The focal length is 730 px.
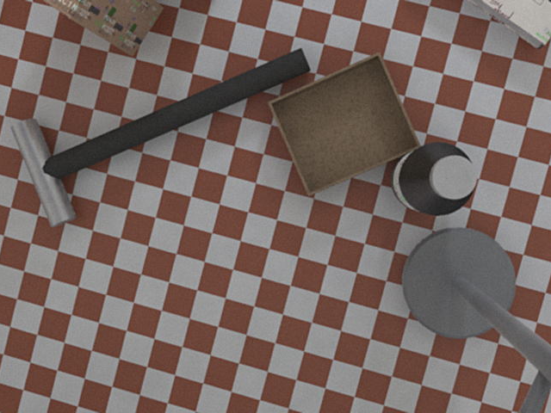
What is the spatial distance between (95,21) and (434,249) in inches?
14.97

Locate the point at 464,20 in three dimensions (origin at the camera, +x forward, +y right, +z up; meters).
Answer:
(0.719, 0.187, 0.184)

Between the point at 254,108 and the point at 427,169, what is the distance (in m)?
0.252

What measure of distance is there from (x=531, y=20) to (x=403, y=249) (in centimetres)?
25.2

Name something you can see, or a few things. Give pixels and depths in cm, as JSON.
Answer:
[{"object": "bottle", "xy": [434, 179], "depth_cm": 49.9}, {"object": "hammer", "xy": [139, 131], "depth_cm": 72.9}, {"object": "tray", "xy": [344, 124], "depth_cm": 73.1}]

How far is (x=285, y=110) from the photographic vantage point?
73.6 centimetres

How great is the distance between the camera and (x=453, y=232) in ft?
2.336

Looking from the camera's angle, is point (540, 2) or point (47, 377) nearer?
point (540, 2)

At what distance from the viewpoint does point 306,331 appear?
743 millimetres

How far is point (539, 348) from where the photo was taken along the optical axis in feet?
1.299

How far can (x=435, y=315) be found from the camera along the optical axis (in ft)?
2.348

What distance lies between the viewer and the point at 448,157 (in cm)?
49.8

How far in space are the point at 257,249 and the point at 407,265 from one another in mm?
152

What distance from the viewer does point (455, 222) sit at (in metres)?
0.725

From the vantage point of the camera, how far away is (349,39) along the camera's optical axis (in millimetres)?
731

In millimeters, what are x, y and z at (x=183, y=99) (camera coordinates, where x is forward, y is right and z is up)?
(730, -92, 107)
